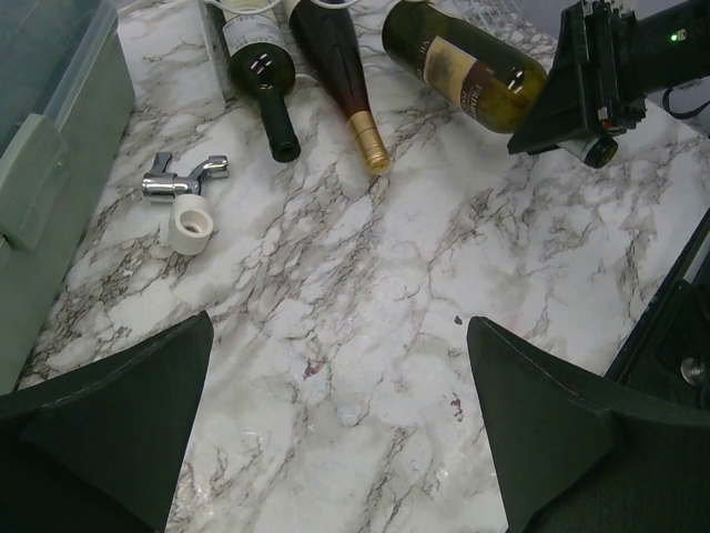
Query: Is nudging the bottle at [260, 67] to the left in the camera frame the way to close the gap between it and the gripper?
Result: No.
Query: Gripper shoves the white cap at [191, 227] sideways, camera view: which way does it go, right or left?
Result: Left.
